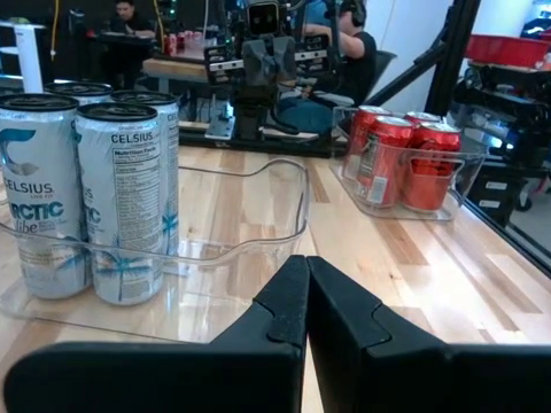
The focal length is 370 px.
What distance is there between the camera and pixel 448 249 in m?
0.410

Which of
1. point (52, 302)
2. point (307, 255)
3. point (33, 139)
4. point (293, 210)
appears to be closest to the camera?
point (33, 139)

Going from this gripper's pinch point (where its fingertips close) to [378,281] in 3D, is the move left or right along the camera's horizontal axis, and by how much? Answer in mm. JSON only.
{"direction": "right", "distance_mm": 86}

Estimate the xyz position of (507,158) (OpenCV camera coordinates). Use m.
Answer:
(0.507, -0.104, 0.810)

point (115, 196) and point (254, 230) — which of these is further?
point (254, 230)

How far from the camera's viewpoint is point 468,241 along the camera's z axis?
1.417 feet

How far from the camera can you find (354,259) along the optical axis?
370 mm

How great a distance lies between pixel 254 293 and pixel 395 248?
0.572 feet

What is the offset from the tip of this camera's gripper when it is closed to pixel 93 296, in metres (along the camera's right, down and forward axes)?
(-0.149, 0.049, 0.174)

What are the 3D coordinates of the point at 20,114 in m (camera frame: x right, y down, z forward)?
(-0.168, -0.061, 0.242)

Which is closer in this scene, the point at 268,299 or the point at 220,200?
the point at 268,299

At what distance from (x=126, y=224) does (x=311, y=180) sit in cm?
30.4

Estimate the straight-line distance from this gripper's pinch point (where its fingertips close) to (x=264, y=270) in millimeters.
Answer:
233

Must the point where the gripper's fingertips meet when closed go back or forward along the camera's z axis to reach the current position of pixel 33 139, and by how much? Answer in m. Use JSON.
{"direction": "forward", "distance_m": 0.139}

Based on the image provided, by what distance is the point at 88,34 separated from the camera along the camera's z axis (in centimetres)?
341.1

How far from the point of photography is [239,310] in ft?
0.953

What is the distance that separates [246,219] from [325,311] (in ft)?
1.098

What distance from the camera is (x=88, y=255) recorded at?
0.988 feet

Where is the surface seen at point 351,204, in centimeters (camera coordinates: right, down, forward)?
(9.8, -0.2, 47.9)

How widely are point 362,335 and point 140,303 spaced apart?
0.840 ft

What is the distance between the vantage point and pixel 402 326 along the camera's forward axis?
0.065 m

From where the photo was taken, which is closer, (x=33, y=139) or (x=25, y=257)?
(x=33, y=139)

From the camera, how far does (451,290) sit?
1.137ft

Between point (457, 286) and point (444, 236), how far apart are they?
0.093m

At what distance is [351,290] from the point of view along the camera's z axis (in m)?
0.080

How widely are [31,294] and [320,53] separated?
1.563 ft

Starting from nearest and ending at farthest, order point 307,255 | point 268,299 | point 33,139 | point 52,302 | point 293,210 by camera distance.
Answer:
1. point 268,299
2. point 33,139
3. point 52,302
4. point 307,255
5. point 293,210
